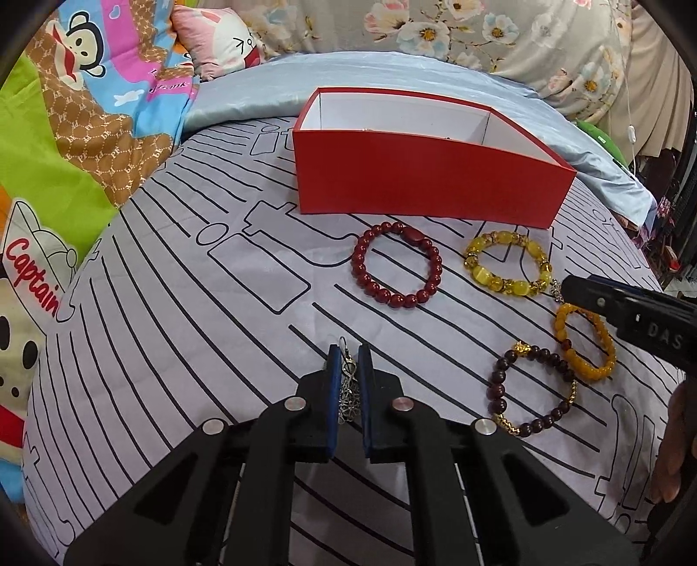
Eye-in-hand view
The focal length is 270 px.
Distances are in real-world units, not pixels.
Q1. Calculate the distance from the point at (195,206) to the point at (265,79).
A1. The distance is about 47.7 cm.

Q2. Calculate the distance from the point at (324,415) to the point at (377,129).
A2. The distance is about 32.8 cm.

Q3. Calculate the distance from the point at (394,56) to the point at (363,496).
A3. The distance is about 121.0 cm.

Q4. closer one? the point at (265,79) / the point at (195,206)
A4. The point at (195,206) is closer.

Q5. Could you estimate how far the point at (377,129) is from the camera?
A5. 29.9 cm from the camera.

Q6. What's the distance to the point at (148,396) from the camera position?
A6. The point at (148,396) sits about 10.4 cm away.

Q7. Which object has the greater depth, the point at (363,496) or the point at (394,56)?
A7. Farther: the point at (394,56)

